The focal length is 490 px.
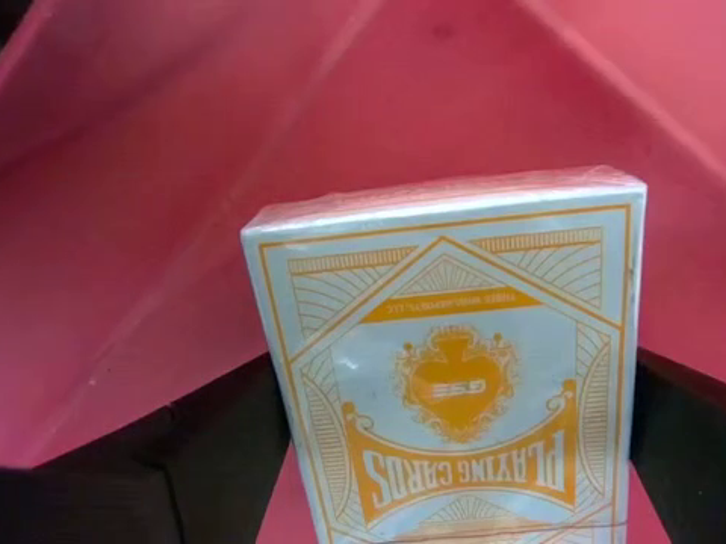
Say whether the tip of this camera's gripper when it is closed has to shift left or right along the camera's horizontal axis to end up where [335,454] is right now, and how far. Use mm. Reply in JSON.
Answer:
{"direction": "left", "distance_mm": 26}

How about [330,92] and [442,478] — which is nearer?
[442,478]

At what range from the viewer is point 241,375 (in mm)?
89

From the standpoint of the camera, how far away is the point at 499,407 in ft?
0.287

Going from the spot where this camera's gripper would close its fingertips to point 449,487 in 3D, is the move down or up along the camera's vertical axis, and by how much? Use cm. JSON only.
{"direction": "down", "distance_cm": 2.2}

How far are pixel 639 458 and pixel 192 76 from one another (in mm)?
133

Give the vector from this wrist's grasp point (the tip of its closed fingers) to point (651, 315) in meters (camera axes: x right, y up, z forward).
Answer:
(0.053, 0.009, 0.010)

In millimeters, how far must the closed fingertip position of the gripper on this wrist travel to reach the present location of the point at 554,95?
68

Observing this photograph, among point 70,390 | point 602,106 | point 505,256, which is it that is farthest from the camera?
point 70,390

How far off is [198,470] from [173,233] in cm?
8.0

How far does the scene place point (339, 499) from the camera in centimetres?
9.6

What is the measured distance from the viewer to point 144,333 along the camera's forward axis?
0.460 feet

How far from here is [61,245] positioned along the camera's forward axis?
0.139 metres

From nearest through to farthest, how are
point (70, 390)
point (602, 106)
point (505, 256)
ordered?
point (505, 256), point (602, 106), point (70, 390)

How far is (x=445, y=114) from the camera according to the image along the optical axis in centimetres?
11.9

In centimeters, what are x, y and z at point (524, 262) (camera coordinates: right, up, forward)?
(2.7, 0.2, 7.9)

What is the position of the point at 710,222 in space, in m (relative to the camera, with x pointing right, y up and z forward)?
(0.086, 0.012, 0.112)

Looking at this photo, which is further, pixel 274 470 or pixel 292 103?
pixel 292 103

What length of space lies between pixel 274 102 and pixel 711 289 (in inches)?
4.71

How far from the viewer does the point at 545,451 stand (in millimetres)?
89

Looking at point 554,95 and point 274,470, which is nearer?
point 274,470

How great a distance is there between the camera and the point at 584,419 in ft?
0.285

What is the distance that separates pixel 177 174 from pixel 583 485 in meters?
0.119

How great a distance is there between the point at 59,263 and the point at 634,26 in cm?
15.9

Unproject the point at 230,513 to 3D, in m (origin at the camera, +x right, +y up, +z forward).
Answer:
(-0.020, -0.037, 0.077)

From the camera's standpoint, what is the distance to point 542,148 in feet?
0.383

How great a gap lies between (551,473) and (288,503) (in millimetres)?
80
